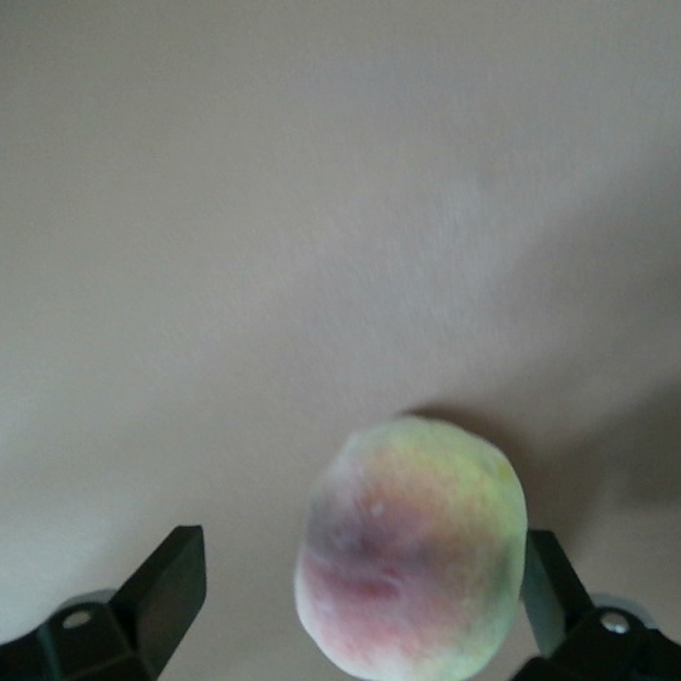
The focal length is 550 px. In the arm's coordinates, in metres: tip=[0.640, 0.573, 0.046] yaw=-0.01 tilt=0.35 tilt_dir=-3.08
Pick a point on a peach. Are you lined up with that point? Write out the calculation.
Peach: pixel (409, 571)
Going straight down, the gripper lands at: (369, 542)
Gap right in the picture ~ 0.018 m
Gap up in the picture ~ 0.002 m
Picture right, in the arm's axes = (cos(yaw), sin(yaw)) = (cos(-0.01), sin(-0.01)) = (1.000, -0.010)
Picture up, in the arm's axes = (-sin(yaw), cos(yaw)) = (0.010, 1.000)
Move = gap right * picture right + gap up * picture up = 0.018 * (1.000, -0.010) + 0.002 * (0.010, 1.000) = (0.018, 0.002) m
Goal = tip + move = (0.640, 0.573) + (0.018, 0.002) = (0.658, 0.575) m
Length of the move = sqrt(0.018**2 + 0.002**2) = 0.018 m
Lined up (within 0.02 m)? 0.018 < 0.02, so yes
